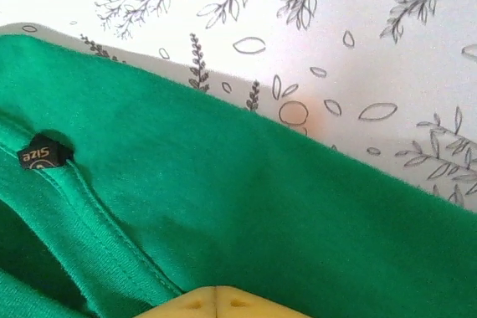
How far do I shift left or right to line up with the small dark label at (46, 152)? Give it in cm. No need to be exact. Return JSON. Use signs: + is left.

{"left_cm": 6}

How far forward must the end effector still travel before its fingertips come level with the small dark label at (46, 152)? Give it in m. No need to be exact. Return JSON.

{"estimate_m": 0.04}

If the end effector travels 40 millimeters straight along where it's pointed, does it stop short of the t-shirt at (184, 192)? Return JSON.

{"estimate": false}

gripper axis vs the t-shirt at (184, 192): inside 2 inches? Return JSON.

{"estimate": true}

